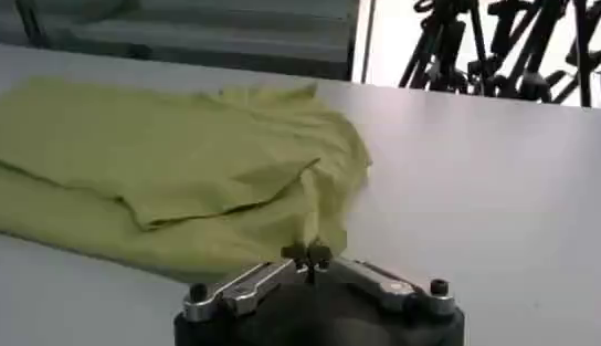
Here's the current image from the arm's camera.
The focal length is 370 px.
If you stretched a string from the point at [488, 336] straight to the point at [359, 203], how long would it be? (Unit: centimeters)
It comes to 14 cm.
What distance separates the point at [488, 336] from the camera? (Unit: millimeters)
Maybe 221 mm.
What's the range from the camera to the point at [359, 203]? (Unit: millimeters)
323 mm from the camera.
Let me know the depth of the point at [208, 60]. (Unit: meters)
The depth is 1.41 m.
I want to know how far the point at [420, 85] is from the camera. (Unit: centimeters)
104 cm from the camera.
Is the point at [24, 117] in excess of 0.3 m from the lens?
yes
